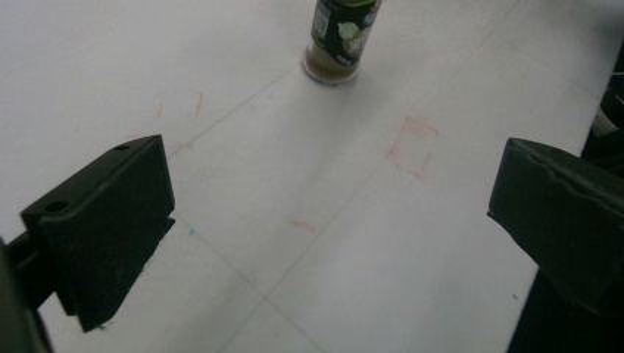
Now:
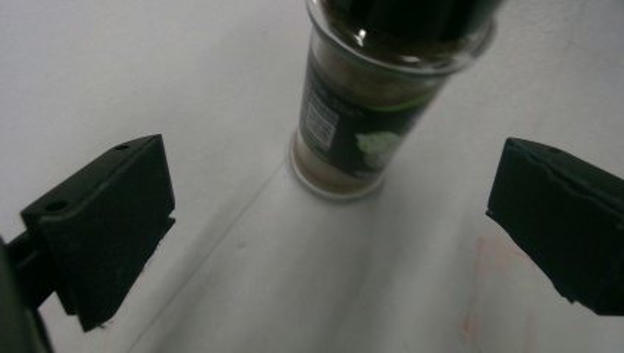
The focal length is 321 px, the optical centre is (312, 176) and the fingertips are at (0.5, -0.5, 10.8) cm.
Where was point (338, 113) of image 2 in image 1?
[330, 9]
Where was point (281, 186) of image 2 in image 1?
[294, 75]
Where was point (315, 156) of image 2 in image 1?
[317, 47]
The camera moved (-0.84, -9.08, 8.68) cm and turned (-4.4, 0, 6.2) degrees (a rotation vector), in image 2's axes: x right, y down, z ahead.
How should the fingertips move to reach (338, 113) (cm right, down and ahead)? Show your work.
Same point in image 1: (330, 9)
Lens distortion: small
Without the rotation = (330, 9) rotated by (4.4, 0, -6.2) degrees = (310, -25)
Parallax in y = -25 − 113 = -138 px
Pixels from centre = -25 − 176 = -201 px
Depth = (focal length × move down − pixels from centre × move ahead) ÷ parallax = (321 × (-9.08) − (-201) × 8.68) ÷ (-138) = (-2914.68 − (-1744.68)) ÷ (-138) = -1170 ÷ (-138) = 8.5 cm
Right of the camera = (x − centre x) × depth ÷ focal length = (338 − 312) × 8.5 ÷ 321 = 0.7 cm
Down from the camera = (y − centre y) × depth ÷ focal length = (113 − 176) × 8.5 ÷ 321 = -1.7 cm
From the fingertips = (right, down, depth) − fingertips = (0.7, -1.7, 8.5) − (0.5, -0.5, 10.8) = (0.2, -1.2, -2.3) cm
Between the fingers? no
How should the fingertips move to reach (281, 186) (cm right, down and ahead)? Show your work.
Same point in image 1: (294, 75)
Lens distortion: small
Without the rotation = (294, 75) rotated by (4.4, 0, -6.2) degrees = (281, 50)
Parallax in y = 50 − 186 = -136 px
Pixels from centre = 50 − 176 = -126 px
Depth = (focal length × move down − pixels from centre × move ahead) ÷ parallax = (321 × (-9.08) − (-126) × 8.68) ÷ (-136) = (-2914.68 − (-1093.68)) ÷ (-136) = -1821 ÷ (-136) = 13.4 cm
Right of the camera = (x − centre x) × depth ÷ focal length = (281 − 312) × 13.4 ÷ 321 = -1.3 cm
Down from the camera = (y − centre y) × depth ÷ focal length = (186 − 176) × 13.4 ÷ 321 = 0.4 cm
From the fingertips = (right, down, depth) − fingertips = (-1.3, 0.4, 13.4) − (0.5, -0.5, 10.8) = (-1.8, 0.9, 2.6) cm
Between the fingers? no
